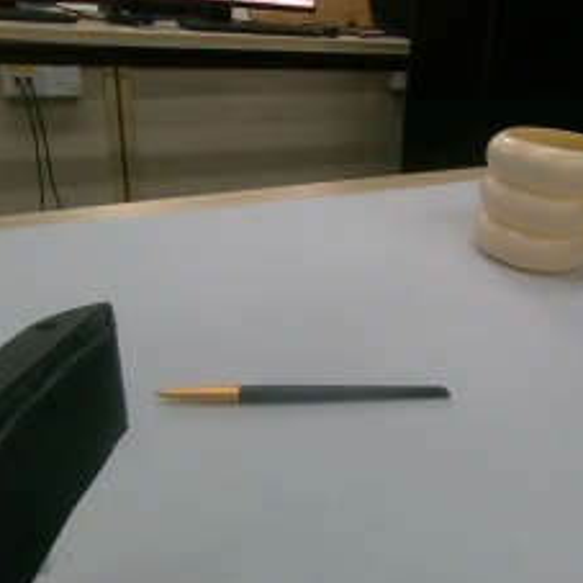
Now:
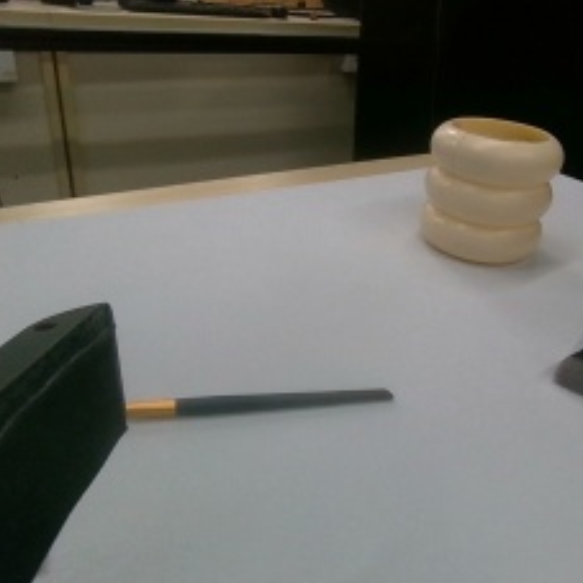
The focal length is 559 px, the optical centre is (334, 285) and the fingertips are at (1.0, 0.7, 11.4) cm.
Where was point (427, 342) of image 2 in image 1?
[482, 345]
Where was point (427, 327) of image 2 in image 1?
[482, 330]
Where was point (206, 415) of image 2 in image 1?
[266, 403]
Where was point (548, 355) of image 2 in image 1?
out of view
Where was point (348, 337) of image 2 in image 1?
[402, 337]
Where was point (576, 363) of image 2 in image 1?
out of view
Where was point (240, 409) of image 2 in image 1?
[298, 399]
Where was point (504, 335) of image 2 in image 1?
[561, 340]
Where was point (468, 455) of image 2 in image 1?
[525, 454]
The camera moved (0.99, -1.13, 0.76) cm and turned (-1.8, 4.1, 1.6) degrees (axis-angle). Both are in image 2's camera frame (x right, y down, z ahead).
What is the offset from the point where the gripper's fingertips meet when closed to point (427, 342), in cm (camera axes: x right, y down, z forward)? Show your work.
Same point in image 1: (482, 345)
Lens distortion: small
With the camera's turn undone = (482, 345) rotated by (1.8, -4.1, -1.6) degrees = (441, 323)
Disparity in y = 323 - 342 = -19 px
Pixels from centre = 323 - 285 = 38 px
Depth = (focal length * move down - pixels from centre * move ahead) / disparity = (559 * (-1.13) - 38 * 0.76) / (-19) = (-631.67 - 28.88) / (-19) = -660.55 / (-19) = 34.8 cm
Right of the camera = (x - centre x) * depth / focal length = (427 - 334) * 34.8 / 559 = 5.8 cm
Down from the camera = (y - centre y) * depth / focal length = (342 - 285) * 34.8 / 559 = 3.5 cm
Offset = (right, down, depth) - fingertips = (5.8, 3.5, 34.8) - (1.0, 0.7, 11.4) = (4.8, 2.8, 23.4) cm
Between the fingers? no
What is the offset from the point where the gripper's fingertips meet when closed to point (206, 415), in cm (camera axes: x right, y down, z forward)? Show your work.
Same point in image 1: (266, 403)
Lens distortion: small
With the camera's turn undone = (266, 403) rotated by (1.8, -4.1, -1.6) degrees = (229, 388)
Disparity in y = 388 - 415 = -27 px
Pixels from centre = 388 - 285 = 103 px
Depth = (focal length * move down - pixels from centre * move ahead) / disparity = (559 * (-1.13) - 103 * 0.76) / (-27) = (-631.67 - 78.28) / (-27) = -709.95 / (-27) = 26.3 cm
Right of the camera = (x - centre x) * depth / focal length = (206 - 334) * 26.3 / 559 = -6.0 cm
Down from the camera = (y - centre y) * depth / focal length = (415 - 285) * 26.3 / 559 = 6.1 cm
Offset = (right, down, depth) - fingertips = (-6.0, 6.1, 26.3) - (1.0, 0.7, 11.4) = (-7.0, 5.4, 14.9) cm
Between the fingers? no
